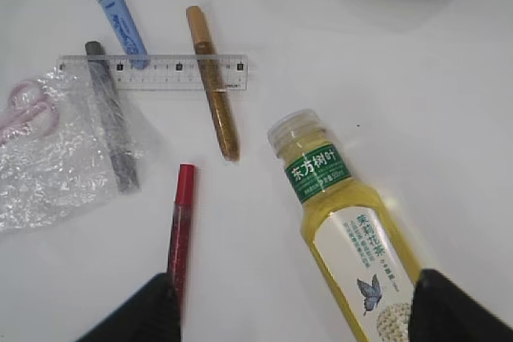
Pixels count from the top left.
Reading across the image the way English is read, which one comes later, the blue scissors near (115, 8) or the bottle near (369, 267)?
the bottle
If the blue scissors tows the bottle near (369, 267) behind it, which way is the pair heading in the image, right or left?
left
